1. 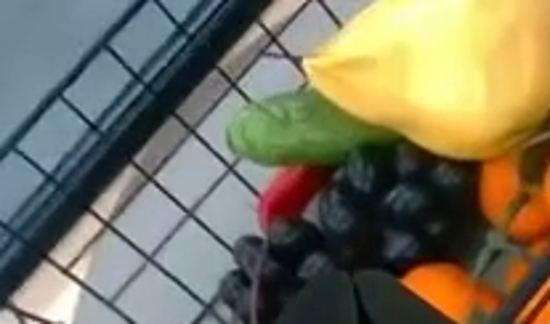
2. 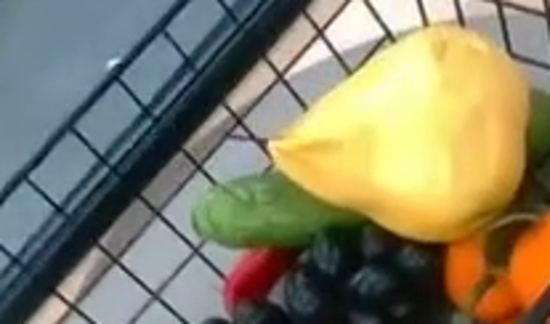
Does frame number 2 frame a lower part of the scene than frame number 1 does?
no

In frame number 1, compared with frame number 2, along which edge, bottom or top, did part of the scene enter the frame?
bottom

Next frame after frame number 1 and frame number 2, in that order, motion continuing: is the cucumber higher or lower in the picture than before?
lower

